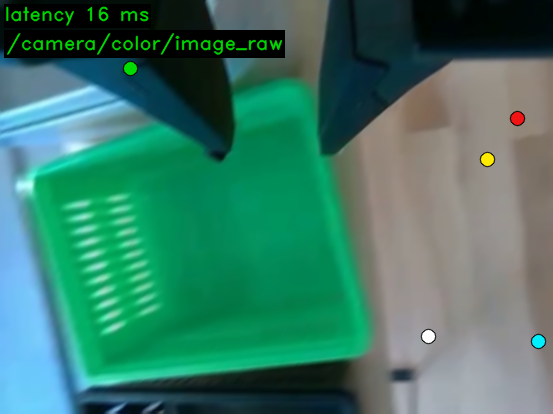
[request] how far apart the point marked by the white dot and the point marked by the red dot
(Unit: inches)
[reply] approx. 8.1 inches
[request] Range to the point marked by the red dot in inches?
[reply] approx. 11.7 inches
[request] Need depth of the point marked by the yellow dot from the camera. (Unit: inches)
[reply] approx. 12.1 inches
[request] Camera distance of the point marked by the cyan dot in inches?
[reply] approx. 12.2 inches
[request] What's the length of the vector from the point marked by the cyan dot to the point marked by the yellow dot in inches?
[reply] approx. 6.4 inches
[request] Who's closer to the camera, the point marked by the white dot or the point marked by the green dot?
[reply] the point marked by the green dot
